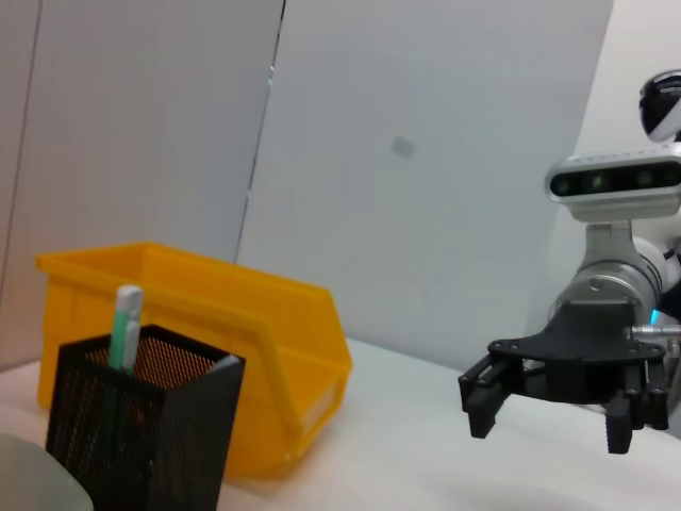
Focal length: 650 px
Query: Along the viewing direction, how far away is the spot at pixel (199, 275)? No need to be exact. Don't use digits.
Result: Fifty-seven centimetres.
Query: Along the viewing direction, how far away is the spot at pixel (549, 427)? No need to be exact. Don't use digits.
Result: Sixty-eight centimetres.
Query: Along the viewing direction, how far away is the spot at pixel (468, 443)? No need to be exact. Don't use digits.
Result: Sixty centimetres.
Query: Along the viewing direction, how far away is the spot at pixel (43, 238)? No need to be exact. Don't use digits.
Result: Fifty-five centimetres.
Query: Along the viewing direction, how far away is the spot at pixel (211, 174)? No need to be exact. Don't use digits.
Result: Seventy-eight centimetres.
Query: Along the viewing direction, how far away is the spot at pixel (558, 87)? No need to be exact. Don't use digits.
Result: Seventy-seven centimetres.
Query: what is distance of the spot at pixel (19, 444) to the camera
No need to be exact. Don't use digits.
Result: Thirty-four centimetres.
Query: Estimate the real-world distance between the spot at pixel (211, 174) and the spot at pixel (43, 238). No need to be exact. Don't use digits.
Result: Twenty-six centimetres.
